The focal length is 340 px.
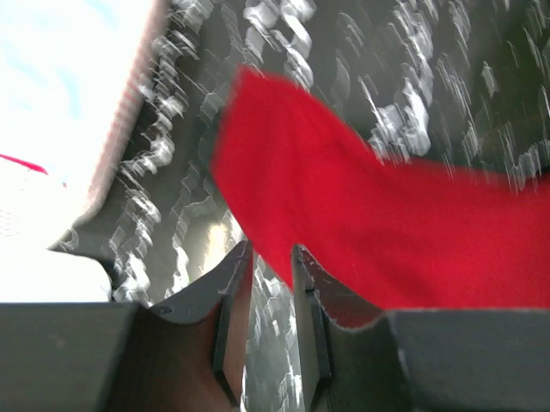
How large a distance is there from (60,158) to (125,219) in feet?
0.302

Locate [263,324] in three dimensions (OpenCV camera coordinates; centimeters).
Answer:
(-1.5, 13.2, 38.3)

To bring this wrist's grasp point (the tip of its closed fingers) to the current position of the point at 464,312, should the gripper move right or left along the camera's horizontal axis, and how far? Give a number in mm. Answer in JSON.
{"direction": "right", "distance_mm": 21}

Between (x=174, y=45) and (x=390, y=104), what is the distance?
252mm

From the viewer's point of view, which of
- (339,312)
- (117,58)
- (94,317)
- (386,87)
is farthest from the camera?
(386,87)

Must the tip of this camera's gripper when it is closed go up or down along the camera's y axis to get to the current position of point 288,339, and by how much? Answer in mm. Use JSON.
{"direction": "down", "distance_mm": 130}

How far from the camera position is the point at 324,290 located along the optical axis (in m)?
0.091

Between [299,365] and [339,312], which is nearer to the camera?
[339,312]

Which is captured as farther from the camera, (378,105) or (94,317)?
(378,105)

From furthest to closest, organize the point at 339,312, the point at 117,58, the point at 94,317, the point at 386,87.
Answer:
the point at 386,87 > the point at 117,58 > the point at 339,312 > the point at 94,317

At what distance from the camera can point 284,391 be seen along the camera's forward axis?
0.385 m

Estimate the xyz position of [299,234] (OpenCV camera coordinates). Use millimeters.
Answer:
(26, 28, 371)

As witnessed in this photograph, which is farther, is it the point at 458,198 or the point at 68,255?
the point at 68,255

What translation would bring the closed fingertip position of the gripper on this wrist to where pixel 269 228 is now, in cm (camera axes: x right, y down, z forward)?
(-0.6, 0.2, 22.4)

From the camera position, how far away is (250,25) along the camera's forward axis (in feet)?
1.219

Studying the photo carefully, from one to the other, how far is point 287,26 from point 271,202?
0.647 ft

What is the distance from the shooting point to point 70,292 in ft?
1.280

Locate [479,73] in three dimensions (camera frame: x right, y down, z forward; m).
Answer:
(0.219, -0.146, 0.357)

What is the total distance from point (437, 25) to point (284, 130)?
19.9 cm

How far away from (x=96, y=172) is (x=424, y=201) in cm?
35.4

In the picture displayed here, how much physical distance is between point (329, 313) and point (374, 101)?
1.110 feet

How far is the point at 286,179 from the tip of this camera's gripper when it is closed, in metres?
0.229

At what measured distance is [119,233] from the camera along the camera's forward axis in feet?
1.282

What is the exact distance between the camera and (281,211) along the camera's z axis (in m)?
0.372

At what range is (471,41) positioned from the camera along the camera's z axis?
14.02 inches

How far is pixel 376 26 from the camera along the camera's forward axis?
1.189 ft

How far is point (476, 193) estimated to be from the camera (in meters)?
0.361
